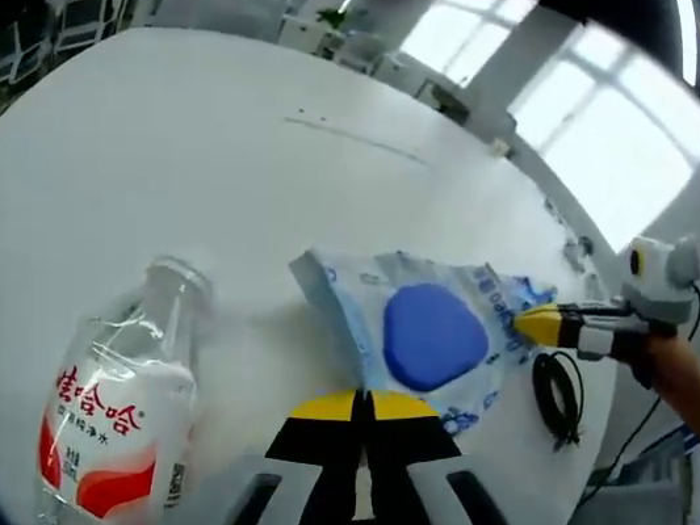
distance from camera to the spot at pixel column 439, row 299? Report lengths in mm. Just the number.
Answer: 196
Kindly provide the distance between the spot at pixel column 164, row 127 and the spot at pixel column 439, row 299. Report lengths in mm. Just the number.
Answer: 291
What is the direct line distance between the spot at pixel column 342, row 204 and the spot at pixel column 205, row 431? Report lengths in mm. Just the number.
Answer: 208
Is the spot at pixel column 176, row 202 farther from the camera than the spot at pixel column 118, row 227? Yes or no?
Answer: Yes
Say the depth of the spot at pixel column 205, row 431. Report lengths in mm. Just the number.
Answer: 97
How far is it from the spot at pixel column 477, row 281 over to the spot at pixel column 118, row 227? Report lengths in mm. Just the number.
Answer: 289
